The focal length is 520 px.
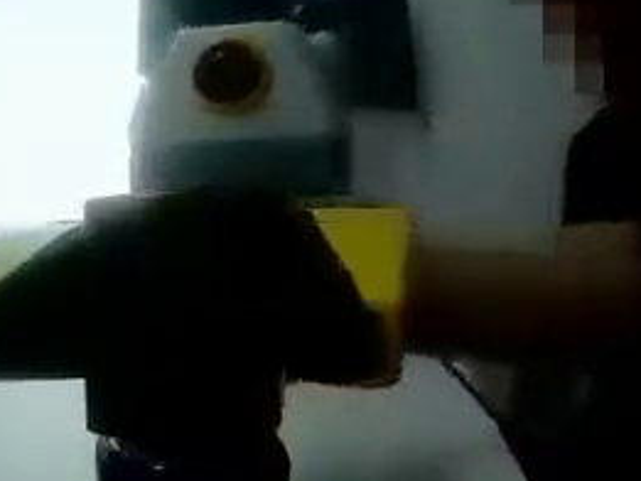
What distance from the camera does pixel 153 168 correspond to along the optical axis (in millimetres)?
168

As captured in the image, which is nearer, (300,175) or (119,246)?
(119,246)

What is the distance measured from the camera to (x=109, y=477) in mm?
72

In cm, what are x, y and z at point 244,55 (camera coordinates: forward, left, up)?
(16.8, 2.3, 6.3)

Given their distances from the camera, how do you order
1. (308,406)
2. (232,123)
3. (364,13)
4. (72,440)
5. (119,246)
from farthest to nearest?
1. (364,13)
2. (308,406)
3. (72,440)
4. (232,123)
5. (119,246)

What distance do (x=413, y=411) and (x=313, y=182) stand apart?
0.28 meters

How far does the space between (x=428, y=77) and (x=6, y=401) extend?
1122mm

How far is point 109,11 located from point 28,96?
388mm

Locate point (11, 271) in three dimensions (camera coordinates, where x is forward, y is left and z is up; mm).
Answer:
(61, 41, -4)

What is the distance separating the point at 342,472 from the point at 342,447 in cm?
4.0

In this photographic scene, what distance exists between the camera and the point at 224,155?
0.547ft

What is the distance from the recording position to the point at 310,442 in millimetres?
316

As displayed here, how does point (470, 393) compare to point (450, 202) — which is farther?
point (450, 202)

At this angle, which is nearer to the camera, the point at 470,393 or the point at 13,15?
the point at 470,393

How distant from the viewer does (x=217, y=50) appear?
0.17 m

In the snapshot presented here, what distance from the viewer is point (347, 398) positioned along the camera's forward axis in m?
0.43

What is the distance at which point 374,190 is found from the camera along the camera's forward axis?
3.952ft

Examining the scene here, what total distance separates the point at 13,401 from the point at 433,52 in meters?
1.16

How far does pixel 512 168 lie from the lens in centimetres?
115.3

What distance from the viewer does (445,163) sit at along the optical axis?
117.8 cm

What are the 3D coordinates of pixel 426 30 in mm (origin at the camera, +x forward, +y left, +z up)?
(1201, -285, 507)

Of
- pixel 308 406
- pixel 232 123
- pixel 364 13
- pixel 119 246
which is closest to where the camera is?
pixel 119 246

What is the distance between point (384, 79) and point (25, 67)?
3.825 feet
